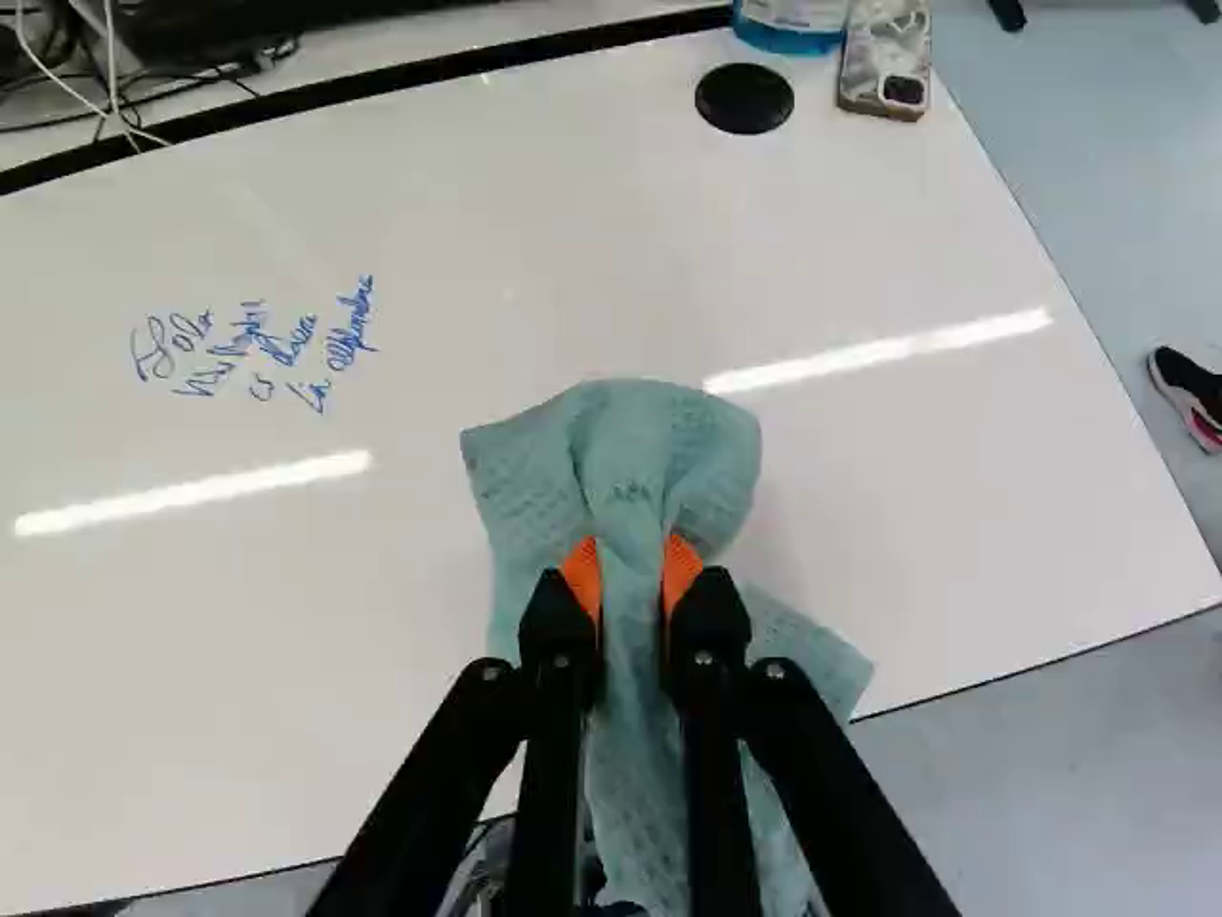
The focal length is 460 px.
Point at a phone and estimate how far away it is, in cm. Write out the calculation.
Position in the image: (884, 67)
Edges: (842, 56), (928, 60)
Size in pixels = √((928 - 842)² + (60 - 56)²) = 86 px
Physical size ≈ 8.0 cm
Depth = focal length × physical size / size in pixels = 460 × 8.0 / 86 = 42.8 cm
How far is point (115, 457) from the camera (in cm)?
30.6
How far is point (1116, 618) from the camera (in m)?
0.290
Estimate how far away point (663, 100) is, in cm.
41.1
